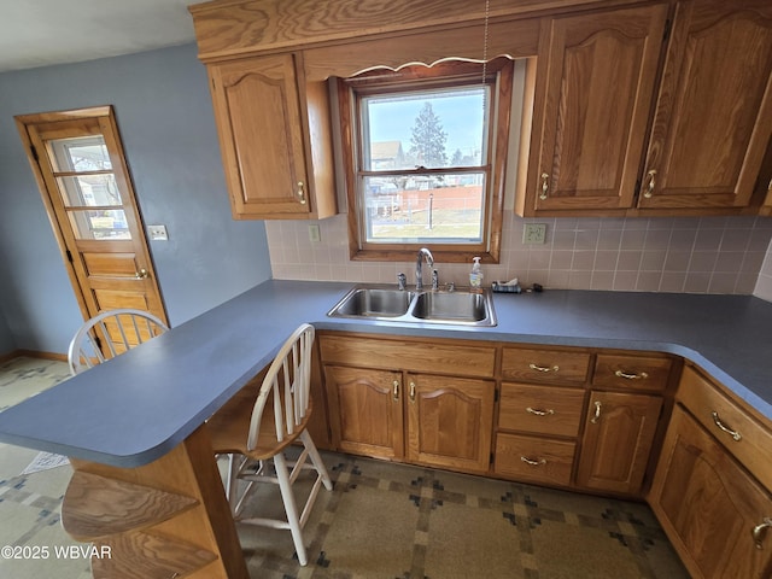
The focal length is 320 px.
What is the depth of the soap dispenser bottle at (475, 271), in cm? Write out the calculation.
Endpoints: (476, 256), (476, 289)
True size ≈ 18.5 cm
Apparent size = 289 − 256 = 33 px
Distance from the camera = focal length × true size / apparent size = 320 × 18.5 / 33 = 179.4 cm
